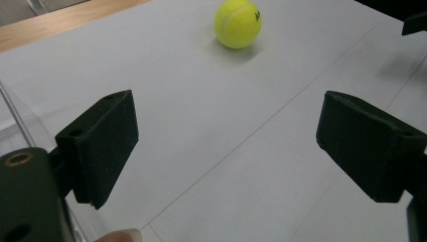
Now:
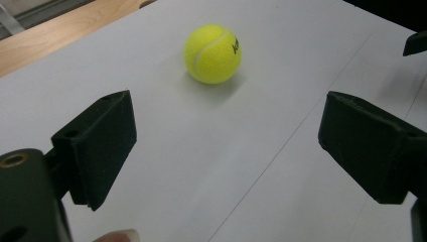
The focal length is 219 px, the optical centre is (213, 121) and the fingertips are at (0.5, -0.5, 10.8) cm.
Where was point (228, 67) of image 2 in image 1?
[250, 31]
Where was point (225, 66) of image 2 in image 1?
[248, 29]
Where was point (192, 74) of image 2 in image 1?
[220, 37]
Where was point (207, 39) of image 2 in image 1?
[235, 6]
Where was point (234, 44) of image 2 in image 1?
[256, 13]
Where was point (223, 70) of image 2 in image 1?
[246, 33]
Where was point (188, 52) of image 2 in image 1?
[219, 17]
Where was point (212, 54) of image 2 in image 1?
[239, 18]
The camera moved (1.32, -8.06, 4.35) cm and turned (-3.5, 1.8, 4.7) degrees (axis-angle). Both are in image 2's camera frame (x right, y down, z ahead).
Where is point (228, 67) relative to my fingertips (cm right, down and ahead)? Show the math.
In image 1: (250, 31)
Lens distortion: small
Corrected for the turn = (250, 31) rotated by (3.5, -1.8, -4.7) degrees = (236, 13)
Shift in y = 13 − 67 = -54 px
Pixels from centre = 13 − 121 = -108 px
Depth = (focal length × move down − pixels from centre × move ahead) ÷ shift = (219 × (-8.06) − (-108) × 4.35) ÷ (-54) = (-1765.14 − (-469.8)) ÷ (-54) = -1295.34 ÷ (-54) = 24.0 cm
Right of the camera = (x − centre x) × depth ÷ focal length = (228 − 213) × 24.0 ÷ 219 = 1.6 cm
Down from the camera = (y − centre y) × depth ÷ focal length = (67 − 121) × 24.0 ÷ 219 = -5.9 cm
From the fingertips = (right, down, depth) − fingertips = (1.6, -5.9, 24.0) − (0.5, -0.5, 10.8) = (1.1, -5.4, 13.2) cm
Between the fingers? no
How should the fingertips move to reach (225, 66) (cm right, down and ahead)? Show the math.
In image 1: (248, 29)
Lens distortion: small
Corrected for the turn = (248, 29) rotated by (3.5, -1.8, -4.7) degrees = (233, 11)
Shift in y = 11 − 66 = -55 px
Pixels from centre = 11 − 121 = -110 px
Depth = (focal length × move down − pixels from centre × move ahead) ÷ shift = (219 × (-8.06) − (-110) × 4.35) ÷ (-55) = (-1765.14 − (-478.5)) ÷ (-55) = -1286.64 ÷ (-55) = 23.4 cm
Right of the camera = (x − centre x) × depth ÷ focal length = (225 − 213) × 23.4 ÷ 219 = 1.3 cm
Down from the camera = (y − centre y) × depth ÷ focal length = (66 − 121) × 23.4 ÷ 219 = -5.9 cm
From the fingertips = (right, down, depth) − fingertips = (1.3, -5.9, 23.4) − (0.5, -0.5, 10.8) = (0.8, -5.4, 12.6) cm
Between the fingers? no
